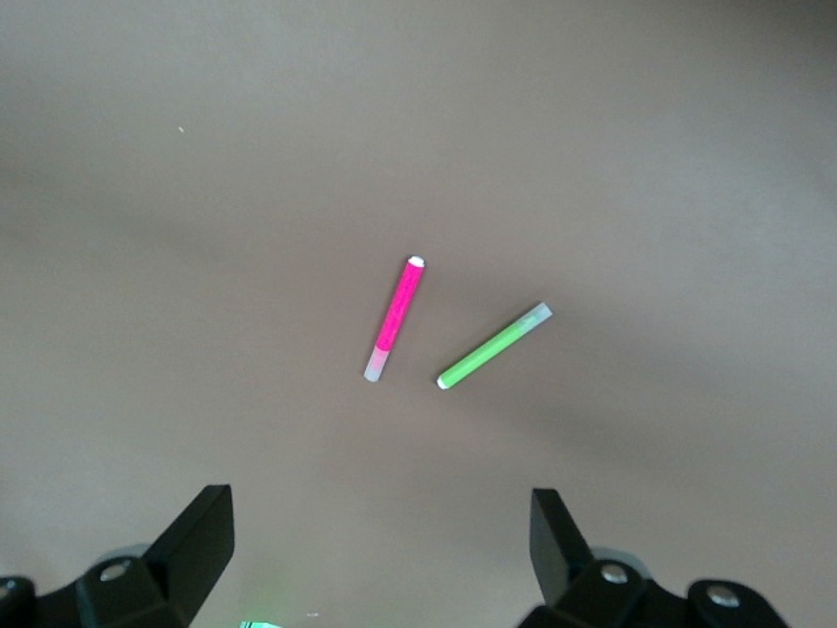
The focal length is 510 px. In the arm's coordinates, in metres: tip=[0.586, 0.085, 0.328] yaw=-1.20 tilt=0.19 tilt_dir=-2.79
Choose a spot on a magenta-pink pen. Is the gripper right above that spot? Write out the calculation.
Magenta-pink pen: pixel (411, 275)
Where the gripper would land: (407, 275)
Offset right in the picture ≈ 0.004 m
Offset up in the picture ≈ -0.001 m
Picture right, in the arm's axes = (cos(yaw), sin(yaw)) = (cos(-1.20), sin(-1.20)) = (0.362, -0.932)
Picture up, in the arm's axes = (-sin(yaw), cos(yaw)) = (0.932, 0.362)
Move = offset right × picture right + offset up × picture up = 0.004 × (0.362, -0.932) + (-0.001) × (0.932, 0.362) = (0.001, -0.004) m
New position = tip + move = (0.586, 0.085) + (0.001, -0.004) = (0.587, 0.081) m
Length of the move = √(0.001² + (-0.004)²) = 0.004 m
Lined up (within 0.02 m)? 0.004 < 0.02, so yes
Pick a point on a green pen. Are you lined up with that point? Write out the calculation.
Green pen: pixel (539, 313)
Where the gripper would land: (407, 275)
Offset right in the picture ≈ 0.126 m
Offset up in the picture ≈ -0.039 m
Picture right, in the arm's axes = (cos(yaw), sin(yaw)) = (cos(-1.20), sin(-1.20)) = (0.362, -0.932)
Picture up, in the arm's axes = (-sin(yaw), cos(yaw)) = (0.932, 0.362)
Move = offset right × picture right + offset up × picture up = 0.126 × (0.362, -0.932) + (-0.039) × (0.932, 0.362) = (0.009, -0.132) m
New position = tip + move = (0.586, 0.085) + (0.009, -0.132) = (0.595, -0.047) m
Length of the move = √(0.009² + (-0.132)²) = 0.132 m
Lined up (within 0.02 m)? 0.132 ≥ 0.02, so no
